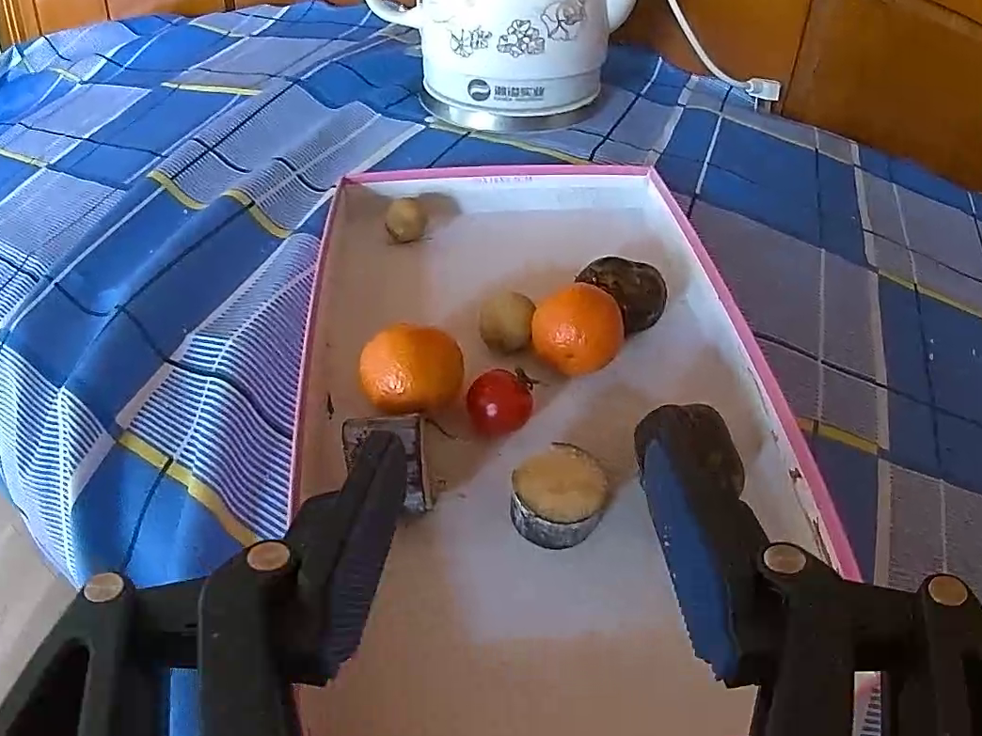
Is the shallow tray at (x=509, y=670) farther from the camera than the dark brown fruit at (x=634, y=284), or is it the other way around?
Looks like the dark brown fruit.
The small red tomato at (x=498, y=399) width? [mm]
Approximately 26 mm.
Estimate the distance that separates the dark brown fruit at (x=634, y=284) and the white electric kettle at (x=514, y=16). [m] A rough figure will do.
I'd say 0.22 m.
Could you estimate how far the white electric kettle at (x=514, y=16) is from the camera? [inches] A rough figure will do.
Around 15 in.
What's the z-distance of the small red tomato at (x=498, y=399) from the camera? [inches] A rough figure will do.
9 in from the camera.
